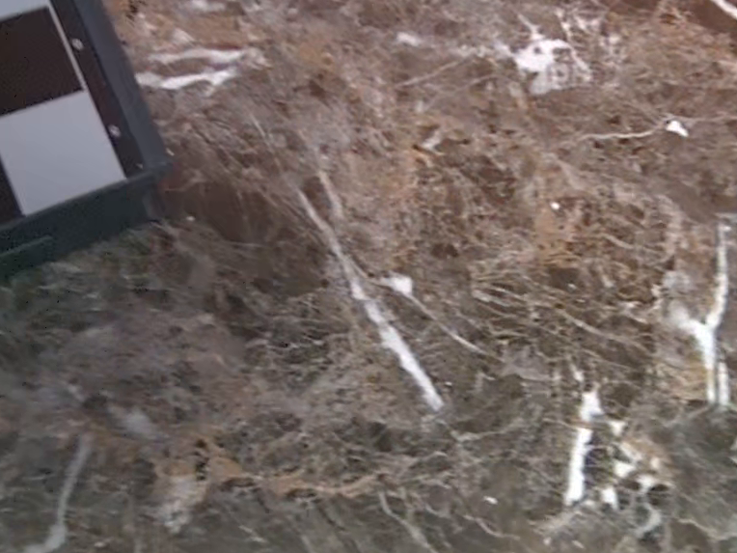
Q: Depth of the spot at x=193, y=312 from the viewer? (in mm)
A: 206 millimeters
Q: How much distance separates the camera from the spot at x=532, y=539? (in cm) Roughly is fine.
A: 22 centimeters
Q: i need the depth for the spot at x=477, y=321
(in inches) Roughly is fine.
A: 9 inches
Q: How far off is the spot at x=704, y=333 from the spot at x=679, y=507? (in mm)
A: 63 millimeters
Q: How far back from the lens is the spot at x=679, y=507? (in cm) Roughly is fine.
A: 24 centimeters
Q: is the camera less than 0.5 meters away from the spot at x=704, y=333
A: yes
